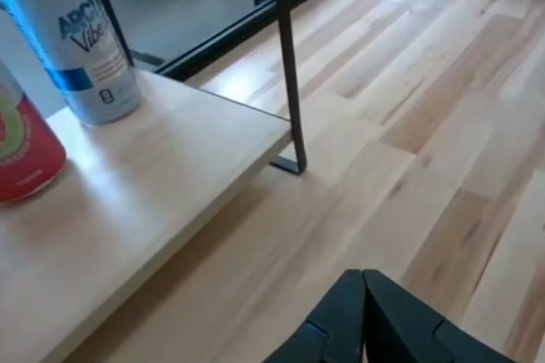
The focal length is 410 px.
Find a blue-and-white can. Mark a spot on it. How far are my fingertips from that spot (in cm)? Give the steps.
Where the fingertips would meet: pixel (364, 289), depth ≈ 11.0 cm
Blue-and-white can: pixel (60, 15), depth ≈ 26.4 cm
Ahead = object depth − fingertip depth = 26.4 − 11.0 = 15.4 cm
Right of the fingertips ≈ -18.4 cm
Down from the fingertips ≈ -15.2 cm
Distance = √(ahead² + right² + down²) = √(15.4² + (-18.4)² + (-15.2)²) = 28.4 cm
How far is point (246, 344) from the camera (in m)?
0.24
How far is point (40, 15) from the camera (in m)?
0.26
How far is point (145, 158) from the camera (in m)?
0.29
